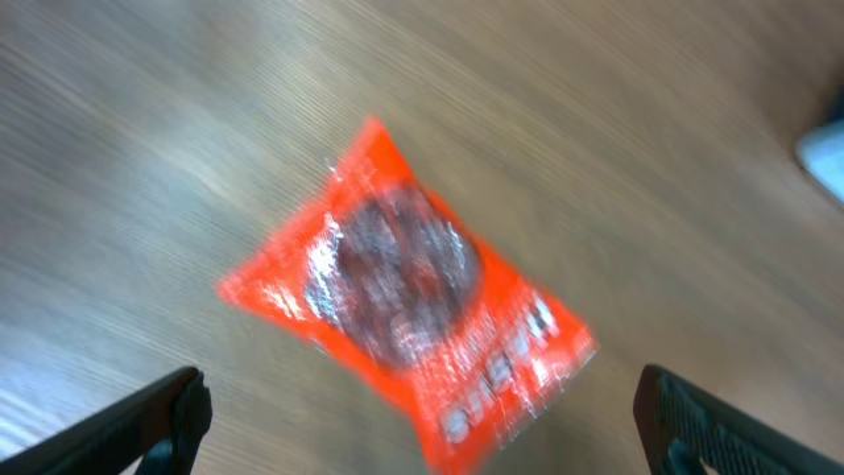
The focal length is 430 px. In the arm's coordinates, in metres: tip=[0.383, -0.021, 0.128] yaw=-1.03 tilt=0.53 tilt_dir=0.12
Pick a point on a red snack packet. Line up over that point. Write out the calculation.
Red snack packet: at (373, 277)
Where the gripper would land: (359, 306)
Offset right in the image ≈ 0.007 m
Offset up in the image ≈ 0.016 m
Image right, in the arm's axes = (cos(yaw), sin(yaw)) = (cos(-1.03), sin(-1.03)) = (0.515, -0.857)
Image up, in the arm's axes = (-sin(yaw), cos(yaw)) = (0.857, 0.515)
Move = offset right × image right + offset up × image up = 0.007 × (0.515, -0.857) + 0.016 × (0.857, 0.515) = (0.017, 0.002) m
New position = tip + move = (0.383, -0.021) + (0.017, 0.002) = (0.400, -0.019) m
Distance to move = √(0.017² + 0.002²) = 0.017 m
Lined up before moving (within 0.02 m)? 0.017 < 0.02, so yes
